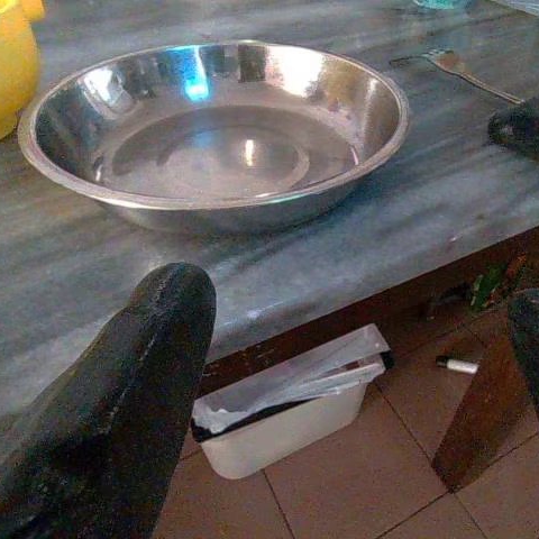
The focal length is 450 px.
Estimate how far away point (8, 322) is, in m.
0.148
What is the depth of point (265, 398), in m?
0.623
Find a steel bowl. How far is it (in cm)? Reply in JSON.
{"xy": [234, 135], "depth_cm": 23.8}
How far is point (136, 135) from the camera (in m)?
0.226
